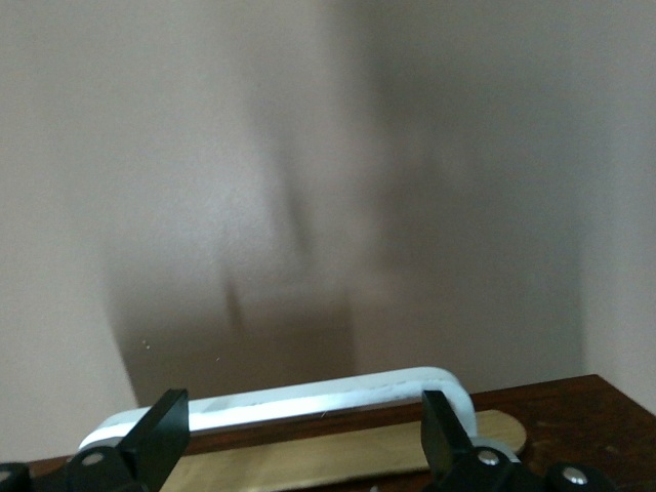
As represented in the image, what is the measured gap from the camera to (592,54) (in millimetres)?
261

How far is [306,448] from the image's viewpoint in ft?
0.569

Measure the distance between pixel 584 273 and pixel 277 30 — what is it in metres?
0.278

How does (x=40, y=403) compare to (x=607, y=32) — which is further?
(x=40, y=403)

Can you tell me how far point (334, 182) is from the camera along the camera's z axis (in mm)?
279

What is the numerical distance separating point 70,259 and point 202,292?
9.9 cm

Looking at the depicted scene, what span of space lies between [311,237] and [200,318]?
105mm

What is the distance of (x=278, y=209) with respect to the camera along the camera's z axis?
28.2 centimetres

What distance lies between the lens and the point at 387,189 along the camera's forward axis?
0.918 ft

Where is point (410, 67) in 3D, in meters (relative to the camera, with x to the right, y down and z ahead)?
(0.053, -0.121, 0.262)

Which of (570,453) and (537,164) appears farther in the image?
(537,164)

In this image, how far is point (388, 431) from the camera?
0.175 metres

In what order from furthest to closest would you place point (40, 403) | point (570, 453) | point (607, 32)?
point (40, 403) → point (607, 32) → point (570, 453)

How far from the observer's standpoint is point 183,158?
27.3cm

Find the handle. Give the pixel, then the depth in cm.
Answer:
[308,396], 16.1 cm

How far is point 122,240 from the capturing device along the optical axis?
28.6cm

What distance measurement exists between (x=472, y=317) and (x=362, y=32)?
21.6cm

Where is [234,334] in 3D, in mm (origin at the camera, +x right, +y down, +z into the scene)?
(-74, 64, 303)
